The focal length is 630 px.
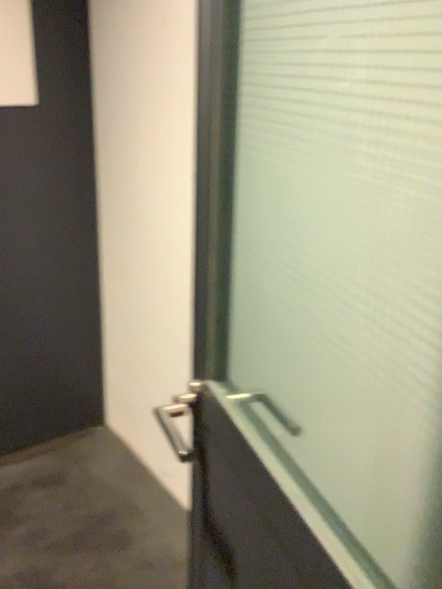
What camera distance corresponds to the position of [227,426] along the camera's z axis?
97 centimetres

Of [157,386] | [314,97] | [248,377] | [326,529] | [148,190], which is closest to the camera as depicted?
[314,97]

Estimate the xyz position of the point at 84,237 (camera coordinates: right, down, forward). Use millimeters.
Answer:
(-544, -228, 2485)

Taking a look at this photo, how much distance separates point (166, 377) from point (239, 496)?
1353 mm

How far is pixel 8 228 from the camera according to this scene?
230 cm

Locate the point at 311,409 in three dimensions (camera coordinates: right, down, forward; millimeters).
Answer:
(106, 134, 749)

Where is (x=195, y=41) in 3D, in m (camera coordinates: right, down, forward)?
(-0.04, -0.39, 0.94)

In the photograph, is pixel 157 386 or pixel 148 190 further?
pixel 157 386

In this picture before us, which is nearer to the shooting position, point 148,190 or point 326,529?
point 326,529

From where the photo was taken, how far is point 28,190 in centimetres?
230

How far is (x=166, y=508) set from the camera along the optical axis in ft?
7.53

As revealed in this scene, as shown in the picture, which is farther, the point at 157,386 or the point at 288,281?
the point at 157,386

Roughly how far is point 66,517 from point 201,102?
5.87ft

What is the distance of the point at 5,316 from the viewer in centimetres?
239

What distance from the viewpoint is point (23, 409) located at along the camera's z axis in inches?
102

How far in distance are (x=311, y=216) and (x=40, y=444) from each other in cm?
223

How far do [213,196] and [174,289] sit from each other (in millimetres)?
1231

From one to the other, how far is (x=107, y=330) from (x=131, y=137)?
855 millimetres

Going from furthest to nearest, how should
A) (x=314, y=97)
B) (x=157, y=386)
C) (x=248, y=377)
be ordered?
(x=157, y=386) → (x=248, y=377) → (x=314, y=97)

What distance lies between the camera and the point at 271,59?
729 millimetres

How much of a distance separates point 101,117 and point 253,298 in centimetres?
169

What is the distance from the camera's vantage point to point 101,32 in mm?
2189

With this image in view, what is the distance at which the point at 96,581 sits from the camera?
1994mm
